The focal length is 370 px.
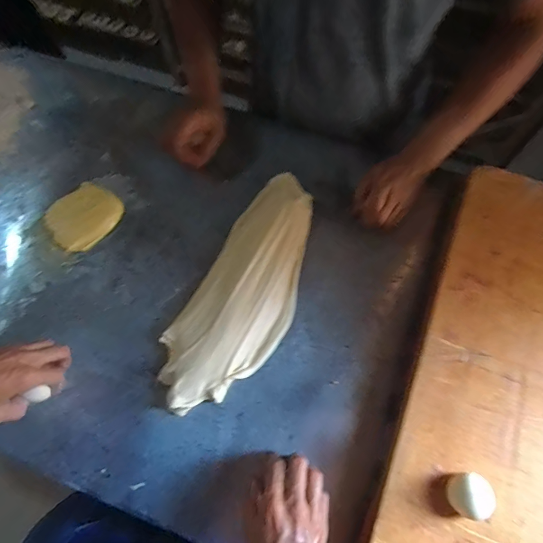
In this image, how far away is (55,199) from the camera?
60.8 cm

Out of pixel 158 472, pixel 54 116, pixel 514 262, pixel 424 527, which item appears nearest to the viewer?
pixel 424 527

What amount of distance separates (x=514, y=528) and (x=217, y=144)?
0.635 meters

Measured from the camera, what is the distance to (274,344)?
51.1cm

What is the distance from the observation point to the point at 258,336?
50.6 centimetres

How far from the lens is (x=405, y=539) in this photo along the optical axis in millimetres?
380

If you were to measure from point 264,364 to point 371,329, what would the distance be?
15.8 centimetres

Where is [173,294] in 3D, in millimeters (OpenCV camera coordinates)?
(-144, 34, 541)

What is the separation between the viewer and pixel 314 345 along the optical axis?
516 millimetres

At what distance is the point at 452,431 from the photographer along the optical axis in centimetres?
42.1

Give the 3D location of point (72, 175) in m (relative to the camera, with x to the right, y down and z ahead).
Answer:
(-0.327, -0.158, 0.608)

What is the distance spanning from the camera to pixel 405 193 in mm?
572

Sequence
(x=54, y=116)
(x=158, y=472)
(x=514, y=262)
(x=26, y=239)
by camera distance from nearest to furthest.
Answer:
(x=158, y=472)
(x=514, y=262)
(x=26, y=239)
(x=54, y=116)

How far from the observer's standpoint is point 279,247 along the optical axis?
1.810 ft

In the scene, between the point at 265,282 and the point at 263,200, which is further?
the point at 263,200

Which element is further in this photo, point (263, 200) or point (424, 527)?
point (263, 200)

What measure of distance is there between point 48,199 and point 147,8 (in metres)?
1.632

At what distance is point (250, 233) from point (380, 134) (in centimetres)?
29.5

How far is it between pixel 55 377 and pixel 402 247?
511 mm

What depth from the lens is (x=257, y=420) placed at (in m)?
0.477

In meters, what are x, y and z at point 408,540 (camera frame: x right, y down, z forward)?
(0.141, 0.276, 0.380)

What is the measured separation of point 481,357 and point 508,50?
1.361 feet

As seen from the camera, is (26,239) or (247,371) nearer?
(247,371)
